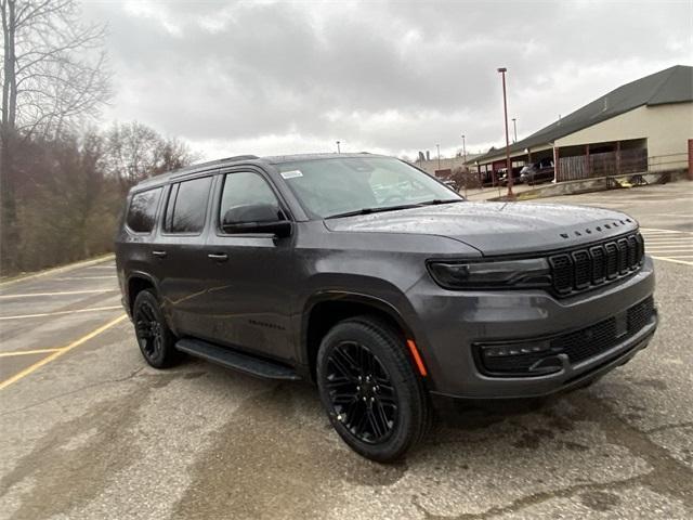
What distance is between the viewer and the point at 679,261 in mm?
8484

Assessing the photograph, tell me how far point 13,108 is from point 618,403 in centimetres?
2500

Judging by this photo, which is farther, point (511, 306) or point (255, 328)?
point (255, 328)

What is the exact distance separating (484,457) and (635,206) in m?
19.9

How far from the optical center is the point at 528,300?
2531 mm

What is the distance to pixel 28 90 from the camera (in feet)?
73.0

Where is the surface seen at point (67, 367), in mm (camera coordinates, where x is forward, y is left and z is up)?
(5859, 3018, -1166)

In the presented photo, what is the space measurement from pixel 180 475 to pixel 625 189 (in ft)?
105

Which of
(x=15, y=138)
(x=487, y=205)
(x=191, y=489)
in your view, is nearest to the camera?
(x=191, y=489)

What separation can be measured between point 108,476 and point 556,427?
2733mm

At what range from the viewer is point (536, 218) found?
2.93 m

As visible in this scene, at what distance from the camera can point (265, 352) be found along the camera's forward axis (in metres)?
3.80

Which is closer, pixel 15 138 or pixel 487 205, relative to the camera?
pixel 487 205

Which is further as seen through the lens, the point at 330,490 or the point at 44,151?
the point at 44,151

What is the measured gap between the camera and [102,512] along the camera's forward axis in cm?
288

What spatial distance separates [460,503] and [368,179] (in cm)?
232

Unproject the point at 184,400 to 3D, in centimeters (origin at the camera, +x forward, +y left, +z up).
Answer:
(443, 132, -115)

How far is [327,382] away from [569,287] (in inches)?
58.4

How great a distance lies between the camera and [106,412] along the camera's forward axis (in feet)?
14.2

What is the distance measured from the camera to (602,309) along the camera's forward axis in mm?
2768

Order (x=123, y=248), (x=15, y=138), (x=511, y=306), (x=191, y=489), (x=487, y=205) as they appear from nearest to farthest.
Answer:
(x=511, y=306) < (x=191, y=489) < (x=487, y=205) < (x=123, y=248) < (x=15, y=138)

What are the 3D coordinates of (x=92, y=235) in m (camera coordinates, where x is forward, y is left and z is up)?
(25.08, 11.76, 1.13)

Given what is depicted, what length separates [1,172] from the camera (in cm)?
2141
